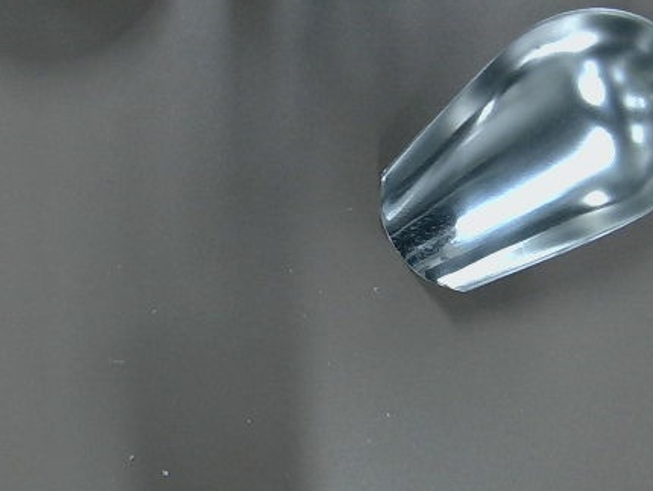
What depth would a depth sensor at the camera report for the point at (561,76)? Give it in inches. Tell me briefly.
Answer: About 13.2 inches from the camera.
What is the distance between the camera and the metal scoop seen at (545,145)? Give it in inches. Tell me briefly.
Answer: 13.2 inches.
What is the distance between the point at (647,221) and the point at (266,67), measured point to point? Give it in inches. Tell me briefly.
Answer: Close to 8.2 inches.
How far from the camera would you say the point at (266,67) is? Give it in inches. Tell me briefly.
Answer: 14.7 inches or so.
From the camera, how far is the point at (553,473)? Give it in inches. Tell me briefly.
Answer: Close to 13.8 inches.
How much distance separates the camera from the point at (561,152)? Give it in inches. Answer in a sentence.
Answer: It's 13.2 inches away.
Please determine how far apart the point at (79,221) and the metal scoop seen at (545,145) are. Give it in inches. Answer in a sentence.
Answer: It's about 9.4 inches.
